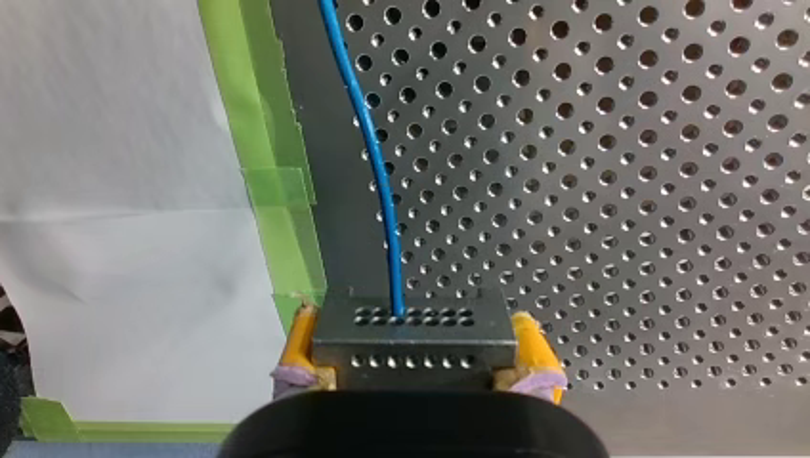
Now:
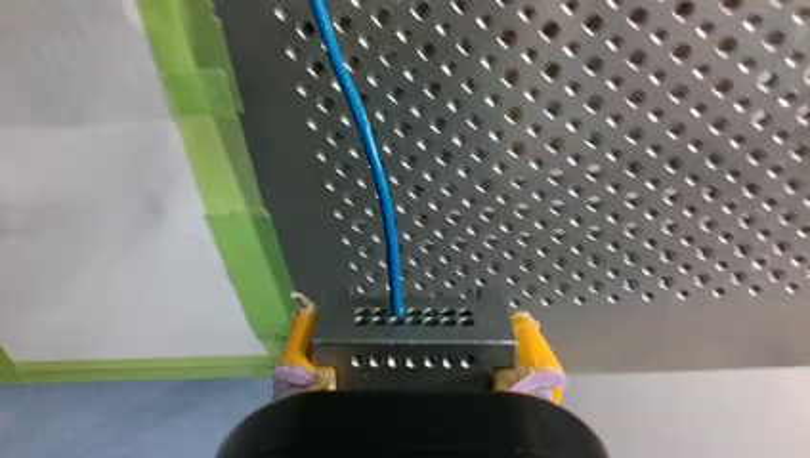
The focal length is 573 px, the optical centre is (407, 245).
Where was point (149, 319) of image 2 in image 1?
[208, 386]
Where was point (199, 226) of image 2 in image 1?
[265, 303]
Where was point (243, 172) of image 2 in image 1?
[311, 257]
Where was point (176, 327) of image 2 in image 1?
[233, 394]
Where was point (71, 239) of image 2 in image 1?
[141, 310]
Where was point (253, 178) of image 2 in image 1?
[320, 262]
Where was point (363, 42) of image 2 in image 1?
[433, 147]
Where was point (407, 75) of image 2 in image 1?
[473, 176]
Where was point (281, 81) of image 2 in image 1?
[354, 178]
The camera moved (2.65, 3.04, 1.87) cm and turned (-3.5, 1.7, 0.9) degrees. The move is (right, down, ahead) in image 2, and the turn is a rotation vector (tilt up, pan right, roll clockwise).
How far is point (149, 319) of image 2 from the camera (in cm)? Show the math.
Match in image 1: (208, 386)
Lens distortion: small
Corrected for the turn = (208, 386) rotated by (3.5, -1.7, -0.9) degrees = (193, 354)
Disparity in x = 193 - 149 = 44 px
Pixels from centre = 193 - 407 = -214 px
Depth = (focal length * move right - pixels from centre * move ahead) / disparity = (573 * 2.65 - (-214) * 1.87) / 44 = (1518.45 - (-400.18)) / 44 = 1918.63 / 44 = 43.6 cm
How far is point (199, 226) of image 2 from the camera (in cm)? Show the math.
Match in image 1: (265, 303)
Lens distortion: small
Corrected for the turn = (265, 303) rotated by (3.5, -1.7, -0.9) degrees = (248, 270)
Disparity in x = 248 - 199 = 49 px
Pixels from centre = 248 - 407 = -159 px
Depth = (focal length * move right - pixels from centre * move ahead) / disparity = (573 * 2.65 - (-159) * 1.87) / 49 = (1518.45 - (-297.33)) / 49 = 1815.78 / 49 = 37.1 cm
